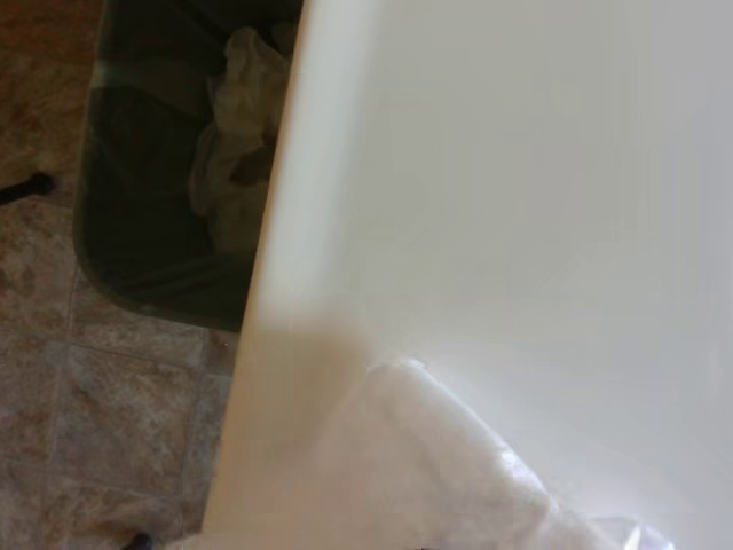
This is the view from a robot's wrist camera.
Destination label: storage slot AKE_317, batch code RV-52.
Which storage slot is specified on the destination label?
Storage slot AKE_317.
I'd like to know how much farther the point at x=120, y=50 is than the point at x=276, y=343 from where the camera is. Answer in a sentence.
How much farther the point at x=120, y=50 is than the point at x=276, y=343 from the camera: 455mm.
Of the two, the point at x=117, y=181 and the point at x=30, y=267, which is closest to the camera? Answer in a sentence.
Depth-wise, of the point at x=117, y=181 and the point at x=30, y=267, the nearer is the point at x=117, y=181.
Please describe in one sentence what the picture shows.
The picture shows a plain white surface with a blurred, crumpled white material at the bottom, beside a dark bin holding crumpled pale material on a brown tile-patterned floor.
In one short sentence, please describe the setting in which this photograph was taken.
The setting is indoors, with a smooth white surface above a brown tile-patterned floor.
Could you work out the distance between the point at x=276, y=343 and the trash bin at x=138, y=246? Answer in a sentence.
Taking depth into account, the point at x=276, y=343 and the trash bin at x=138, y=246 are 550mm apart.
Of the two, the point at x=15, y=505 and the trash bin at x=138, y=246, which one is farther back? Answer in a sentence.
Of the pair the point at x=15, y=505 and the trash bin at x=138, y=246, the one farther out is the point at x=15, y=505.
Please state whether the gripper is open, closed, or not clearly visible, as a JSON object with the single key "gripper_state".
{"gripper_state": "not clearly visible"}
